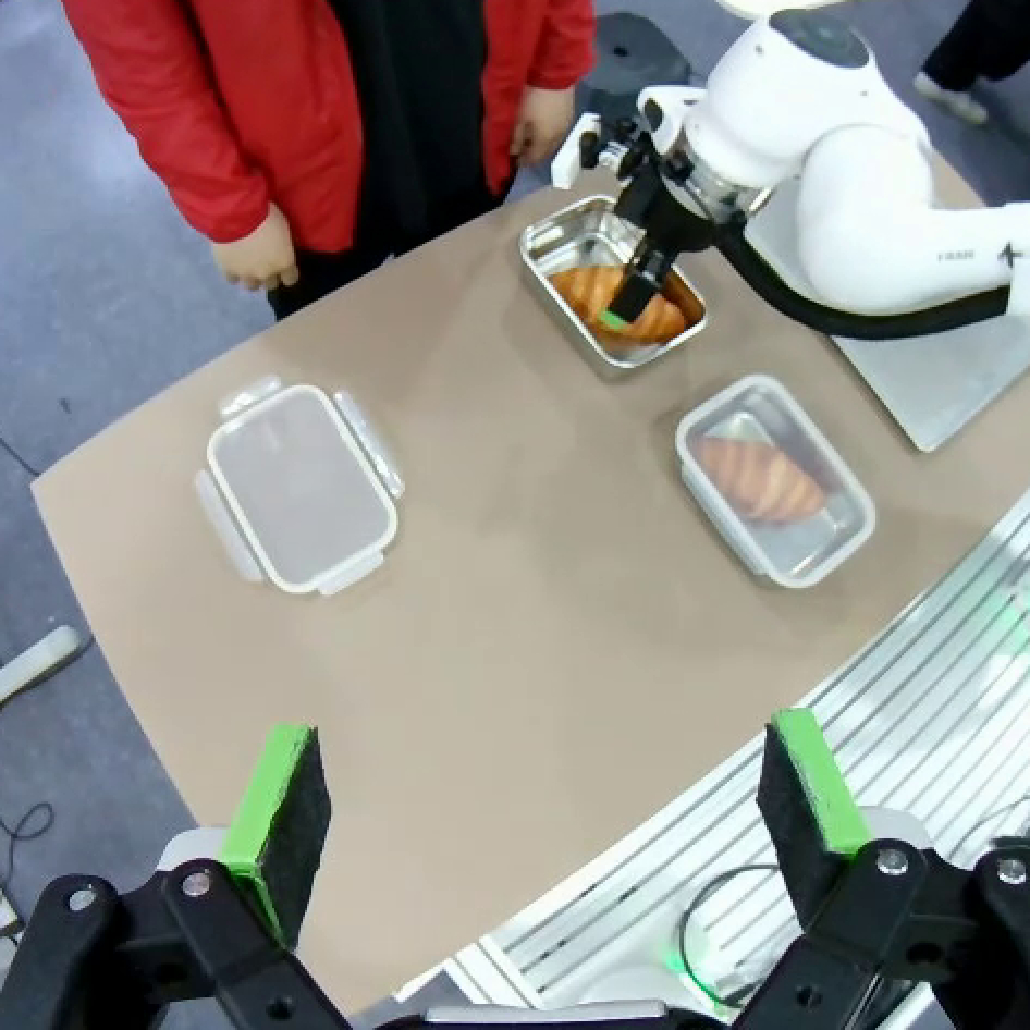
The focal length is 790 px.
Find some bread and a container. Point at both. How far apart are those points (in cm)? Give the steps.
Bread: pixel (758, 480), depth ≈ 72.0 cm
Container: pixel (754, 410), depth ≈ 75.6 cm
Offset across the image ≈ 7.1 cm
Depth offset = 75.6 - 72.0 = 3.6 cm
Distance = √(offset across the image² + depth offset²) = √(7.1² + 3.6²) = 8.0 cm
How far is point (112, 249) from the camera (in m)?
1.714
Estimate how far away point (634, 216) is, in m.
0.598
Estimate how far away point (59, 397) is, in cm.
159.2
